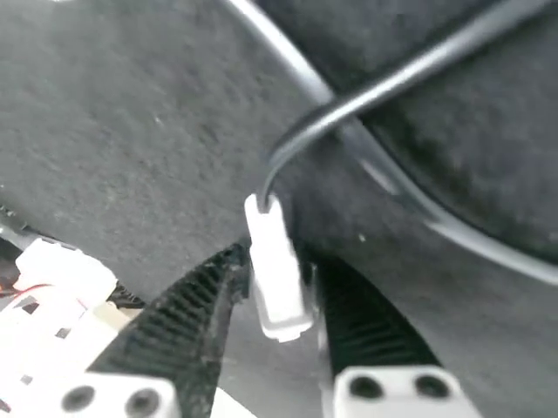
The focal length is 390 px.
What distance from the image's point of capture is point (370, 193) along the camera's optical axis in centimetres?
9.2

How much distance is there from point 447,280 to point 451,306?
0.039 ft

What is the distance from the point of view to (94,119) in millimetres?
113

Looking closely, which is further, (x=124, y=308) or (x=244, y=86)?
(x=124, y=308)

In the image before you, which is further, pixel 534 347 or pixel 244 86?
pixel 534 347

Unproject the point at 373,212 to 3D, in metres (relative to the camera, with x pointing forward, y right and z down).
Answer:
(0.096, 0.024, 0.002)

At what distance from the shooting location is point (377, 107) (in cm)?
7.5

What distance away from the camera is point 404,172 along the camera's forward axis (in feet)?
0.267

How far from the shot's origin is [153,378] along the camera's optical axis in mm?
79

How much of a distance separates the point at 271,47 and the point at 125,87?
4.4cm

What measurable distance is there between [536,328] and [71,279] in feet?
0.651

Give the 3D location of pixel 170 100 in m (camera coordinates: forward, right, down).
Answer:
(0.096, -0.025, -0.025)

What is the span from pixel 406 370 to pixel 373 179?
0.040 m

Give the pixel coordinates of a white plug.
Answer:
(279, 300)

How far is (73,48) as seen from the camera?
3.76 inches

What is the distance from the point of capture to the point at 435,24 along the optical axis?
0.062 metres

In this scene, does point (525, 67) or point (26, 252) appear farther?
point (26, 252)

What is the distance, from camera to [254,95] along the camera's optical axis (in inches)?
3.33
